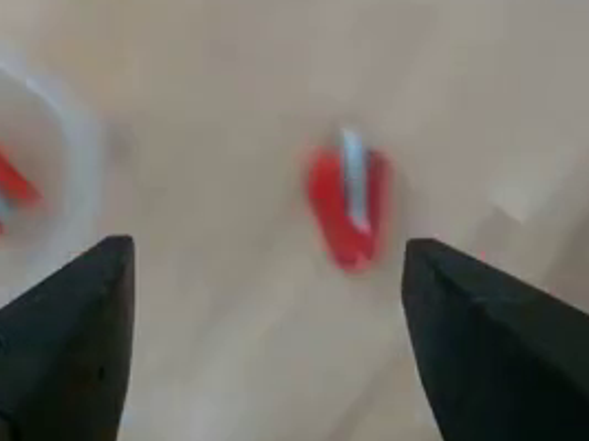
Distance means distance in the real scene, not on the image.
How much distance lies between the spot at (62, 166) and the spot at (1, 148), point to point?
~2.3 centimeters.

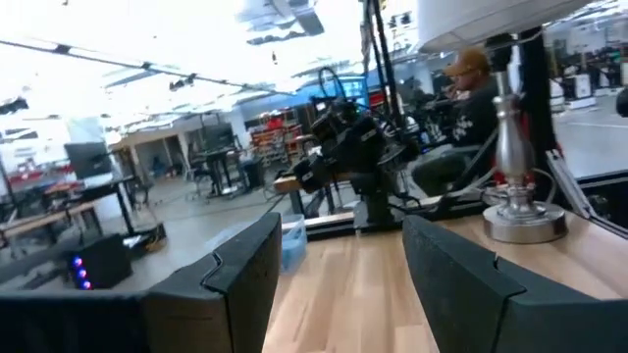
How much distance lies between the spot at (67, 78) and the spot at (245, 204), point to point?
~305.8 centimeters.

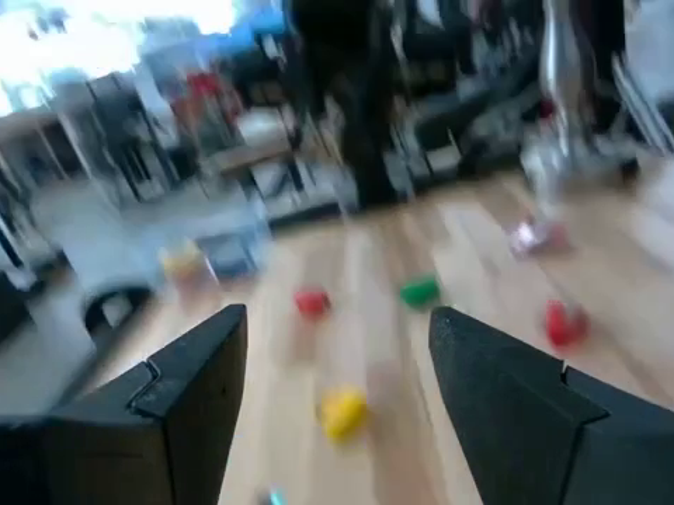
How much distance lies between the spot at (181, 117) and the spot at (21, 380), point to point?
~333.4 centimeters.

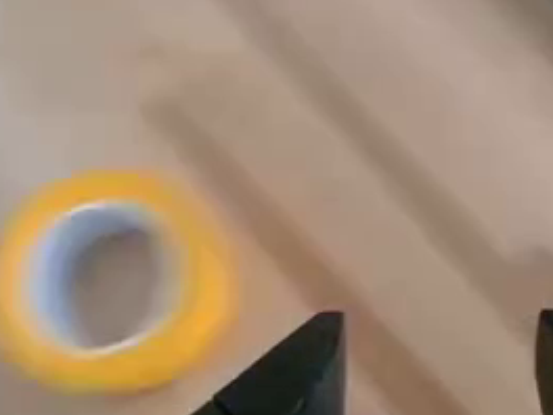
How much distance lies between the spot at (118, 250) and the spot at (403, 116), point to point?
~10.1 centimeters.

